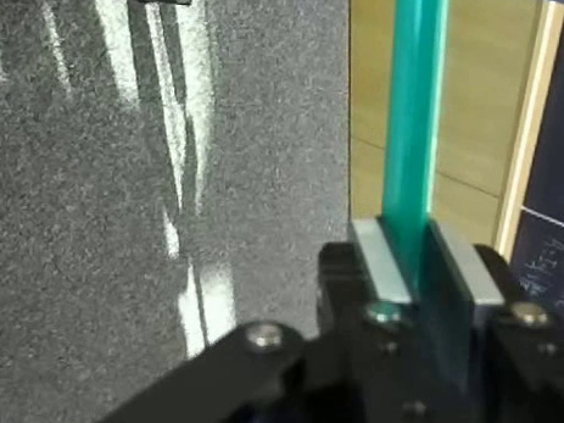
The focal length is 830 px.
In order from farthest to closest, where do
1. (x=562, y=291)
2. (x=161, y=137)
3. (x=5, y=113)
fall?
(x=562, y=291), (x=161, y=137), (x=5, y=113)

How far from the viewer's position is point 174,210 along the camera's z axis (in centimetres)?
232.7

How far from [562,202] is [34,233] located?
1715 millimetres

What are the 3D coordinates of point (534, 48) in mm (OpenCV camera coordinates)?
(714, -467, 2392)

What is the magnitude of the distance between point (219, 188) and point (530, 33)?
39.11 inches

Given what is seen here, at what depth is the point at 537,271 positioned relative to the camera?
304.6 centimetres

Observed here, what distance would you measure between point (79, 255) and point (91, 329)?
0.887ft

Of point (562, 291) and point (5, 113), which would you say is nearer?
point (5, 113)

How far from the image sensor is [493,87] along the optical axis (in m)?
2.575

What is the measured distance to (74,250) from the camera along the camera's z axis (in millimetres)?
2009

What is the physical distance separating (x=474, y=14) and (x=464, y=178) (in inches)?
26.57

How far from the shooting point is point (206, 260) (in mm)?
2595

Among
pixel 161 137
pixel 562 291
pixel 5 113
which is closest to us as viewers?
pixel 5 113

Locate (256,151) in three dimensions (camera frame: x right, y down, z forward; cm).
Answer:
(-8.2, -18.7, 258.9)

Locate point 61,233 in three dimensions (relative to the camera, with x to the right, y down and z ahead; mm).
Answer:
(-521, 51, 1945)

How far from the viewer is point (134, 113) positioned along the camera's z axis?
78.03 inches

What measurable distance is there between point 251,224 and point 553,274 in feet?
3.619

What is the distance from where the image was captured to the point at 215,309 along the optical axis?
279.0cm

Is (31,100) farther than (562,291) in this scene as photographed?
No

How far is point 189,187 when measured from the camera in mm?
2335

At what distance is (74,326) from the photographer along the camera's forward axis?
7.021 feet

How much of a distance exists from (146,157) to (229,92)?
1.132 feet
